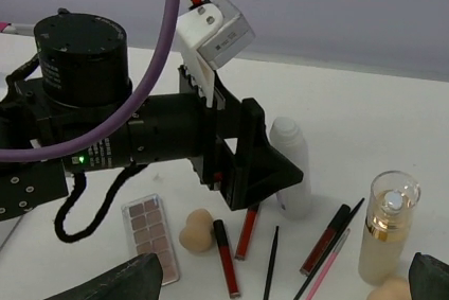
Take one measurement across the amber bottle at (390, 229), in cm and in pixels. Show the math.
Actual size ≈ 4.1 cm
Opposite edges: (365, 222), (407, 234)
Apparent size = √((407 - 365)² + (234 - 222)²) = 44 px
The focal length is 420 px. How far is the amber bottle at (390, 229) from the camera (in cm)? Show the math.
Depth = focal length · actual size / apparent size = 420 · 4.1 / 44 = 39.1 cm
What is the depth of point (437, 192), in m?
0.528
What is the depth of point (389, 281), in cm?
44.5
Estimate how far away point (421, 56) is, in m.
0.646
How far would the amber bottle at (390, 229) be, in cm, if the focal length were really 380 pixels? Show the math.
Depth = focal length · actual size / apparent size = 380 · 4.1 / 44 = 35.4 cm
